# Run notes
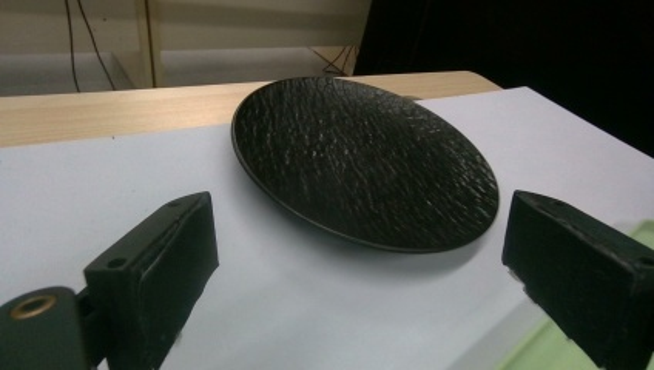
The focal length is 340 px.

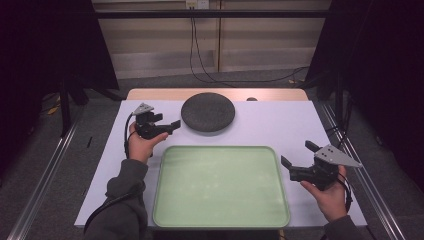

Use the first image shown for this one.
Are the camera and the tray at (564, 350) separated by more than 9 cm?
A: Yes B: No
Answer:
A
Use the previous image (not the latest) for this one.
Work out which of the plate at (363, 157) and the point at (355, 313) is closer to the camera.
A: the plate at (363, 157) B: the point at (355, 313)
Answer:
B
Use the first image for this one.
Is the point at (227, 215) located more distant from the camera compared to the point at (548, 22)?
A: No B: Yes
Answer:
A
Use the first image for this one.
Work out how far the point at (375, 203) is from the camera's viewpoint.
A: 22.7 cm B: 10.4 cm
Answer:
A
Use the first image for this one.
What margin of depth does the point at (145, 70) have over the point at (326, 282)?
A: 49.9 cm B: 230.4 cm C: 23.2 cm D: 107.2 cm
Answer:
D
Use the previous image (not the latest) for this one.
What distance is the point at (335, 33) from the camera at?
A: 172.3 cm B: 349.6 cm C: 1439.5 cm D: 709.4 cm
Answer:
A
